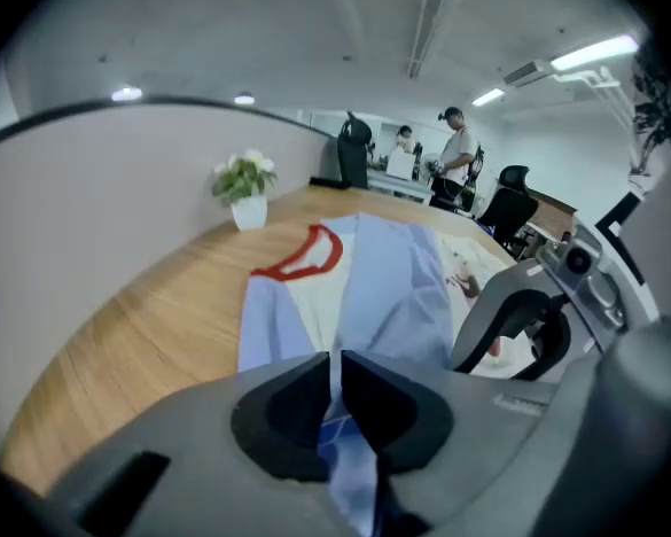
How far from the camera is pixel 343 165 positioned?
0.811 m

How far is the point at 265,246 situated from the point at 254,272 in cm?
8.9

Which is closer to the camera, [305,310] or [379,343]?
[379,343]

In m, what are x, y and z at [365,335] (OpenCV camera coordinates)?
(0.028, 0.063, 0.156)

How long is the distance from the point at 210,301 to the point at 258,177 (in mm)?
210

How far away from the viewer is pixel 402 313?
0.579 feet

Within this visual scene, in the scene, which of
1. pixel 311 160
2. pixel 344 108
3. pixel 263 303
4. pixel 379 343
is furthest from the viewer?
pixel 344 108

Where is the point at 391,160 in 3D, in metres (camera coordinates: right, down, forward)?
(0.573, -1.096, 1.541)

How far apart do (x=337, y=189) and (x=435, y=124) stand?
5149 mm

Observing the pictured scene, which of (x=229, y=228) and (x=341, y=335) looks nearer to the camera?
(x=341, y=335)

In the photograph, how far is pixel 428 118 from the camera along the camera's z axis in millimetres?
3395

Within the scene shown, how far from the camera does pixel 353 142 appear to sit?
874 mm

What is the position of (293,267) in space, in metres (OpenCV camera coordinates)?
(-0.057, -0.001, 0.229)

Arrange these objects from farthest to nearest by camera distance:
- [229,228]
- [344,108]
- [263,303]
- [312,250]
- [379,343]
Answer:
[344,108] > [229,228] > [312,250] > [263,303] > [379,343]

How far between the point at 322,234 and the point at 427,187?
164.6 centimetres

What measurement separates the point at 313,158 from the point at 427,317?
77.2cm

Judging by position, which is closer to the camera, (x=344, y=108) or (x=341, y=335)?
(x=341, y=335)

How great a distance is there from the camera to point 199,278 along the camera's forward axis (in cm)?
19.7

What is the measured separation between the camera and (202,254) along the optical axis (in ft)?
0.780

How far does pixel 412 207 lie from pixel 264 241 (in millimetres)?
605

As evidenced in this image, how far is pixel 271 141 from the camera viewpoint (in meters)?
0.389

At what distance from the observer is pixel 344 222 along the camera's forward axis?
38.9cm

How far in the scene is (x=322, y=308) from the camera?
0.589 feet
